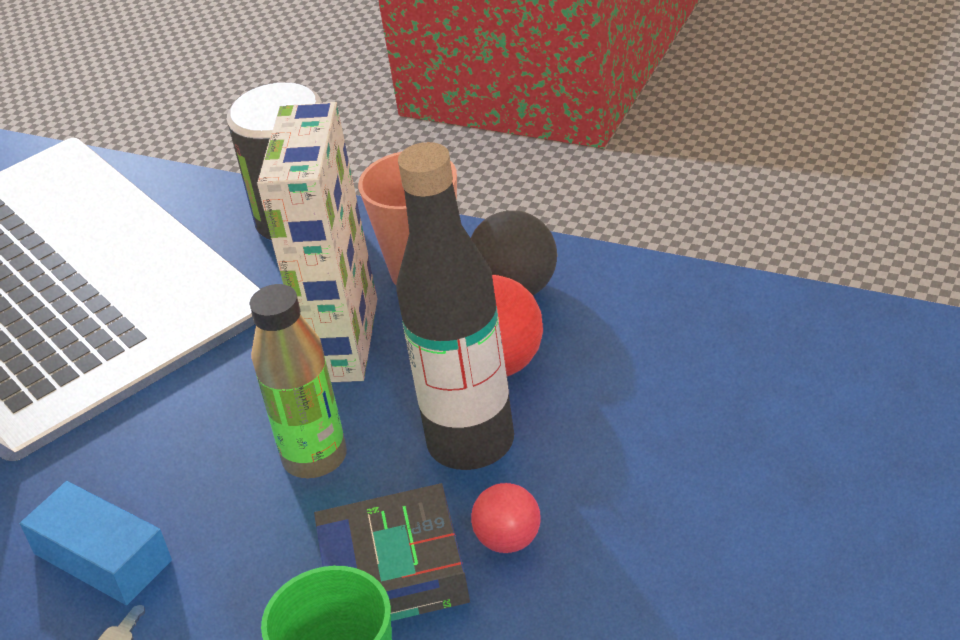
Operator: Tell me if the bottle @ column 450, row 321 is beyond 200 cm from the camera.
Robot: no
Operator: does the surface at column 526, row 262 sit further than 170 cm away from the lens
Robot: no
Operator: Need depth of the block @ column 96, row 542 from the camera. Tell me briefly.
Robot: The block @ column 96, row 542 sits about 93.5 cm away.
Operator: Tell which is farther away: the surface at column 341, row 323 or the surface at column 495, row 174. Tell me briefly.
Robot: It would be the surface at column 495, row 174.
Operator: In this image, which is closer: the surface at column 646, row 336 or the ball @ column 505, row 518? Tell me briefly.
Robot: Looks like the ball @ column 505, row 518.
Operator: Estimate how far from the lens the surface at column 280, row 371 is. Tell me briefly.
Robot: The camera is 93.8 cm from the surface at column 280, row 371.
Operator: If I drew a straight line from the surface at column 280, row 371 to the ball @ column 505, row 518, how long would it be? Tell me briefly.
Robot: Somewhere around 16.9 cm.
